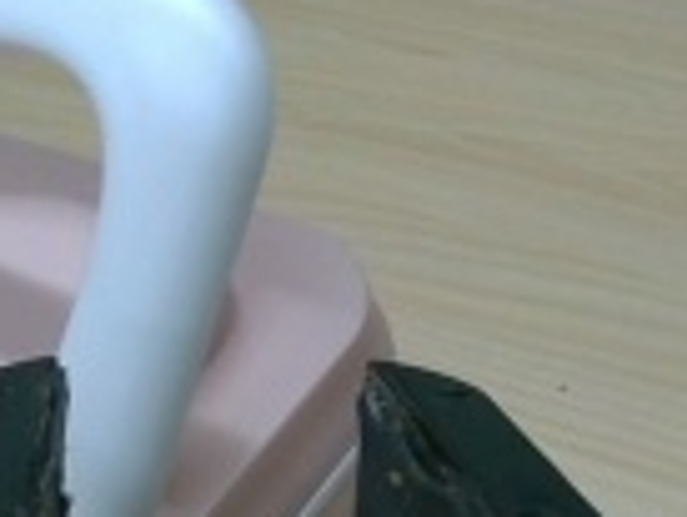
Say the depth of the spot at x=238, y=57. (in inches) Estimated at 5.3 inches.
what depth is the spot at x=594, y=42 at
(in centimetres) Estimated at 52.0 centimetres.
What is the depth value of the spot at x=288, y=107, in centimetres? Estimated at 50.4 centimetres.
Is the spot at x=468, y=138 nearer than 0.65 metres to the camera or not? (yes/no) yes
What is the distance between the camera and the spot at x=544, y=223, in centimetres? Maybe 42.6 centimetres.
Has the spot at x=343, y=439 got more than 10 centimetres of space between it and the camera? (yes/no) yes
